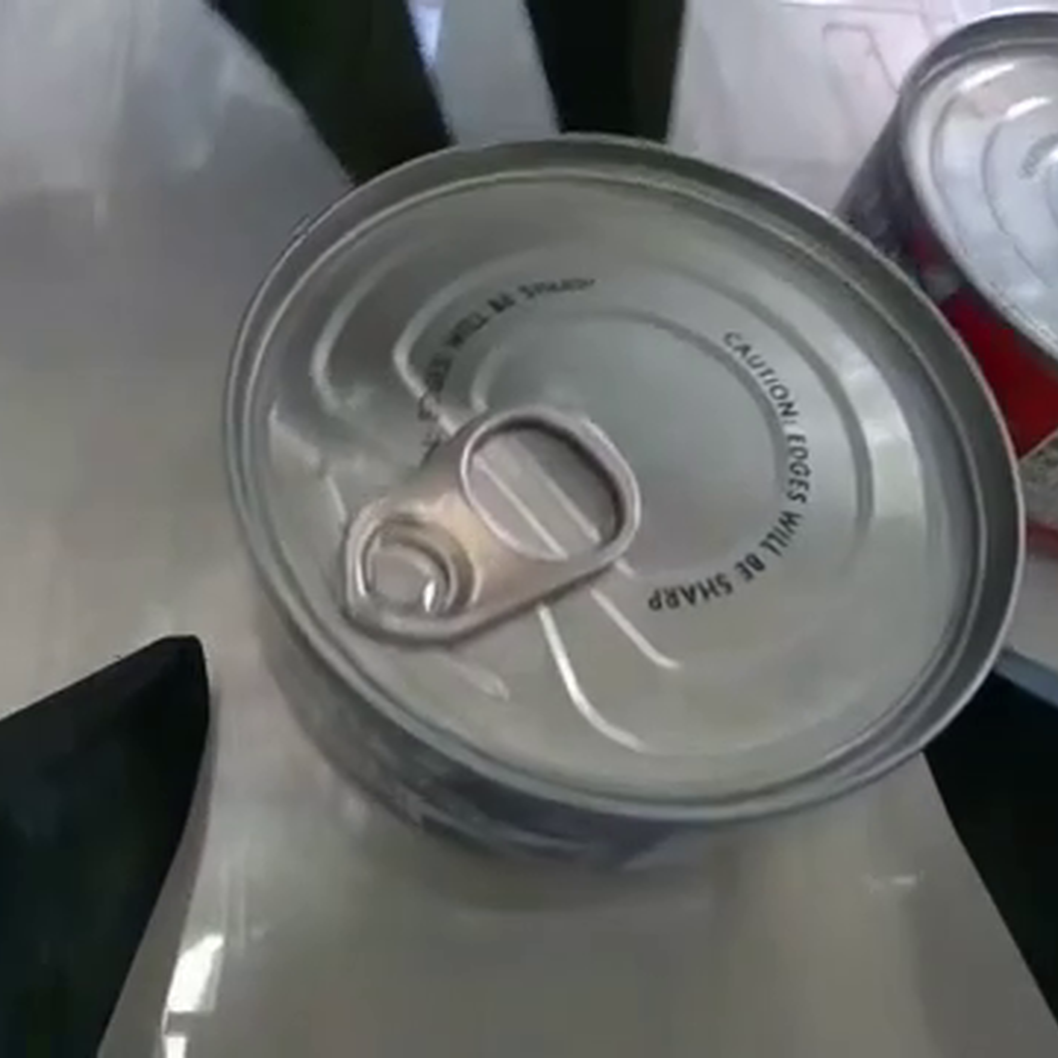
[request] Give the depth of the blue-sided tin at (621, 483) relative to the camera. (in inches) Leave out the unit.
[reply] 3.7
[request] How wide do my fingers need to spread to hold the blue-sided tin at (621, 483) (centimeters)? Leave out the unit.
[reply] 7.6
